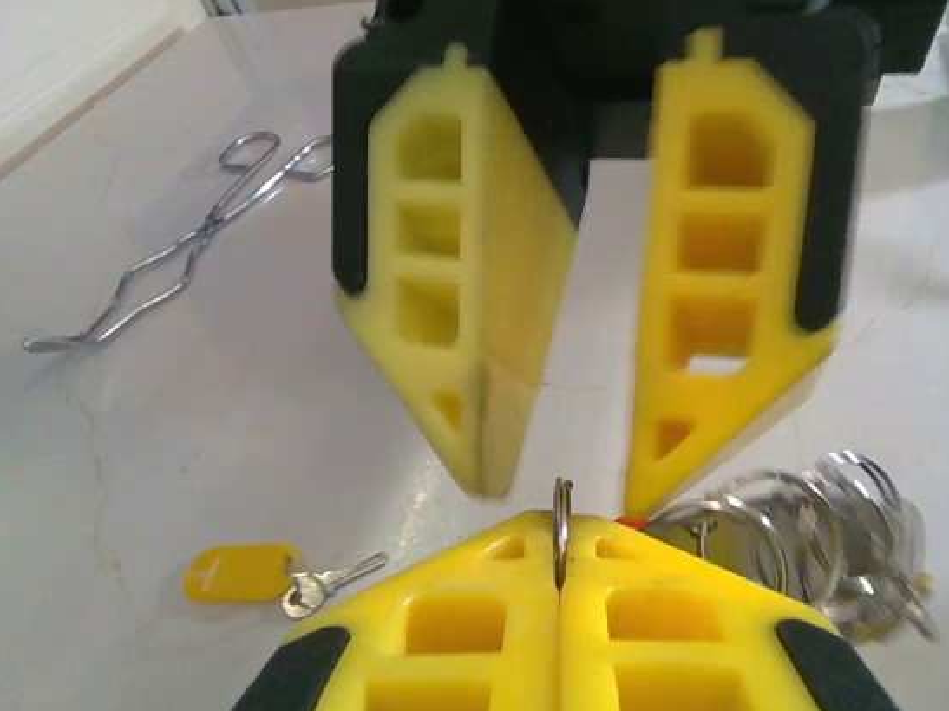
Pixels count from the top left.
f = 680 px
To face the small key near column 311, row 590 head-on, the arm should shift in its camera frame down.
The small key near column 311, row 590 lies ahead of the gripper tips, along the gripper axis, by 10.9 centimetres.
In tool coordinates, the vertical delta from the gripper's pointing axis to the yellow tag is 13.4 centimetres down.
